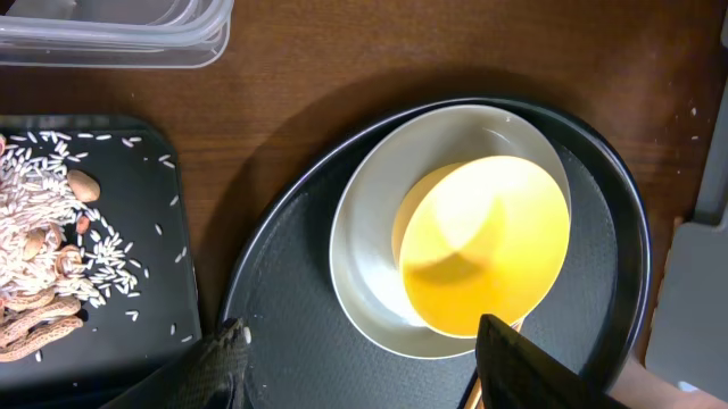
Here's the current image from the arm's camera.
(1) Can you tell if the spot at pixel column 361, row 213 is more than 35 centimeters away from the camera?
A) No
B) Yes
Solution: A)
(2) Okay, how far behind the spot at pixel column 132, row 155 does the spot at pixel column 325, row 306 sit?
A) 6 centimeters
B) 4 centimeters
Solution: A)
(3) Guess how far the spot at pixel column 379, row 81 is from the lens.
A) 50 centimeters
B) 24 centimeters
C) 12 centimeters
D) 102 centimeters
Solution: B)
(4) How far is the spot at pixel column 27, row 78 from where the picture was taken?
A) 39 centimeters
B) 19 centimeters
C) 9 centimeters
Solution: B)
